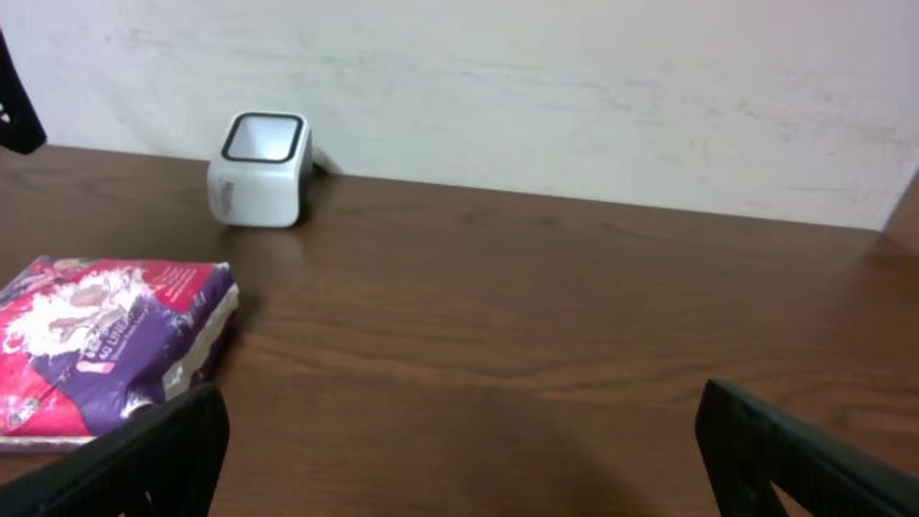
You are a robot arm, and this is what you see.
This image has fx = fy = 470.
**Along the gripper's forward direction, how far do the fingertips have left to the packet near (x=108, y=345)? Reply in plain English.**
The approach-axis offset between the TCP and the packet near (x=108, y=345) is 0.127 metres.

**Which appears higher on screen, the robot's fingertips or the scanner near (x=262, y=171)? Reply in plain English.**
In the picture, the scanner near (x=262, y=171) appears higher than the robot's fingertips.

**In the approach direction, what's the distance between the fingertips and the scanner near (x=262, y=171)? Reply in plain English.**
Moving straight along its axis, the tool tip reaches the level of the scanner near (x=262, y=171) after 0.368 metres.

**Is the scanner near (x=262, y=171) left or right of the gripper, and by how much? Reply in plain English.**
To line the gripper up with the scanner near (x=262, y=171), it needs to move 0.189 metres to the left.

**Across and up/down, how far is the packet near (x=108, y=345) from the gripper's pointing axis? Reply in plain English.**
The sideways and vertical offset from the gripper's axis to the packet near (x=108, y=345) is 0.182 metres to the left and 0.071 metres down.

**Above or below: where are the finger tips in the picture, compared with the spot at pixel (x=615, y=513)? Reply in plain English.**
The finger tips appear above the spot at pixel (x=615, y=513) in the picture.

